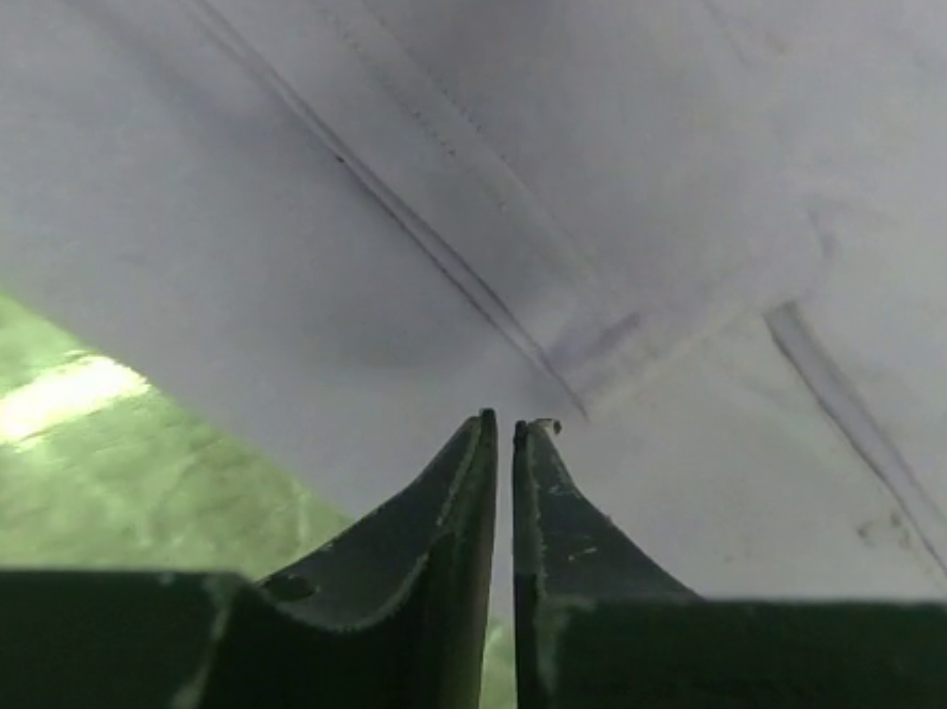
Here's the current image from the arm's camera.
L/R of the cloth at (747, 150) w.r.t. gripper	right
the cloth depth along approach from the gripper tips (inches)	2.9
